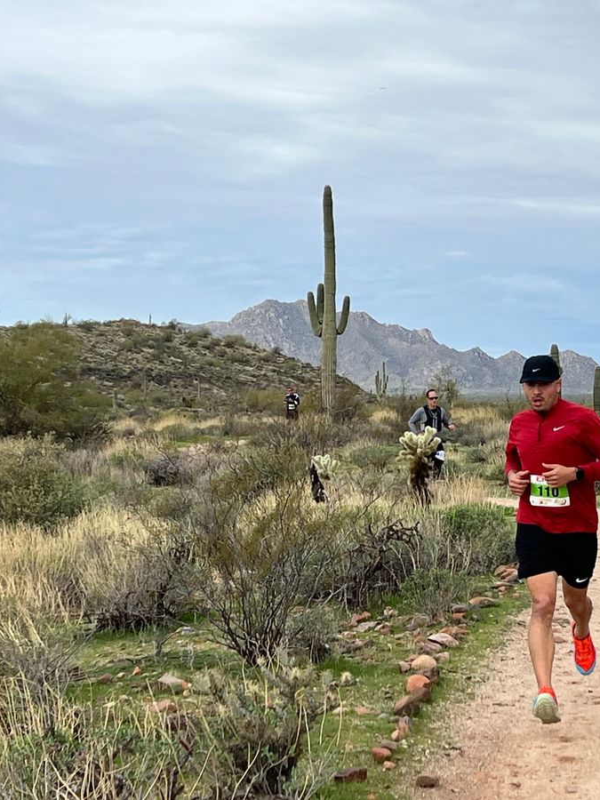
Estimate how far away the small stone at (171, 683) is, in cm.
642.2
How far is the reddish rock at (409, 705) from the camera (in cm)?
589.5
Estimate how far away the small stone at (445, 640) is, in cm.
762.9
